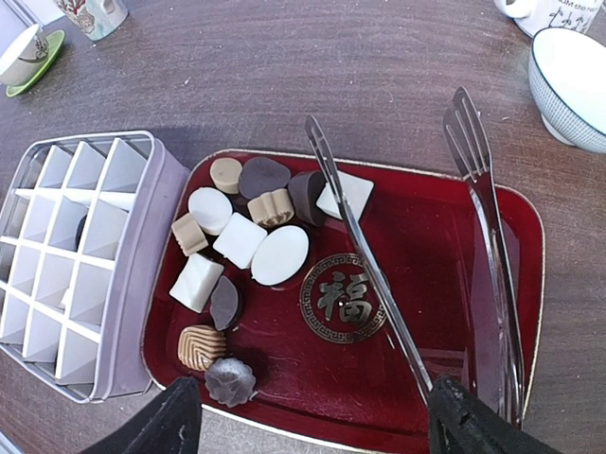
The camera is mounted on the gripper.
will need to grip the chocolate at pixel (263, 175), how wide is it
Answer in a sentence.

The width across the chocolate at pixel (263, 175) works out to 32 millimeters.

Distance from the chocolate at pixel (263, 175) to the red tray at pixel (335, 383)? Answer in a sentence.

A straight line from the red tray at pixel (335, 383) to the chocolate at pixel (263, 175) would be 137 millimeters long.

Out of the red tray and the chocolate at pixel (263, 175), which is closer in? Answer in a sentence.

Of the red tray and the chocolate at pixel (263, 175), the shallower in depth is the red tray.

